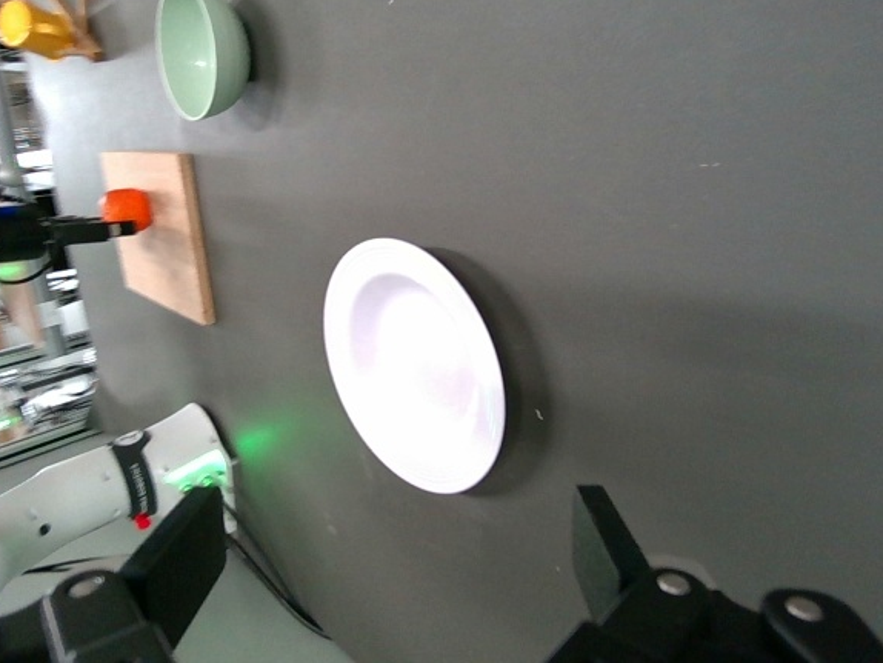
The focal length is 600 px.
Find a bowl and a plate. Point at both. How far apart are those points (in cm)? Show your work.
Bowl: at (186, 28), depth: about 63.0 cm
Plate: at (409, 346), depth: about 51.8 cm
Offset across the image: about 40.8 cm
Depth offset = 63.0 - 51.8 = 11.2 cm
Distance = sqrt(offset across the image^2 + depth offset^2) = sqrt(40.8^2 + 11.2^2) = 42.3 cm
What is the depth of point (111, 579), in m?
0.109
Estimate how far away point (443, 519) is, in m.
0.556
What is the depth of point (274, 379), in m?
0.741
